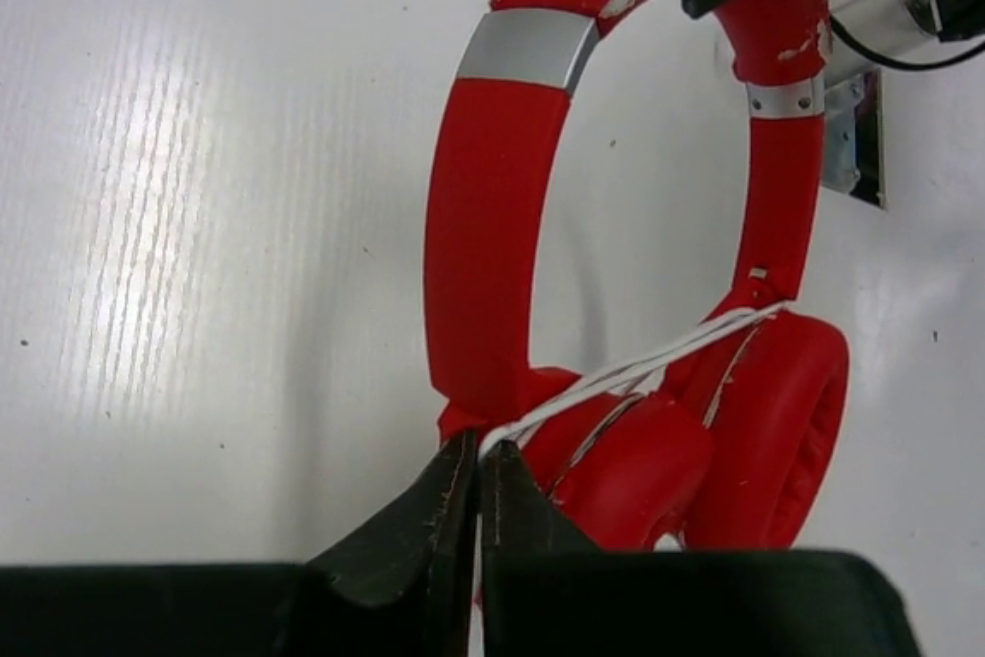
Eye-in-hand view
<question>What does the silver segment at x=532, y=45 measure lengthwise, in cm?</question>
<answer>2.3</answer>
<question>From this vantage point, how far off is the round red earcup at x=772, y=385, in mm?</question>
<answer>198</answer>
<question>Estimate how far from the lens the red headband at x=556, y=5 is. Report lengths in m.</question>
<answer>0.120</answer>
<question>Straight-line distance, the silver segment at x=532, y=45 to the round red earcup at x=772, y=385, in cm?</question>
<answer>12.5</answer>
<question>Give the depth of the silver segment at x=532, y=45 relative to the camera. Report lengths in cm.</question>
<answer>11.9</answer>
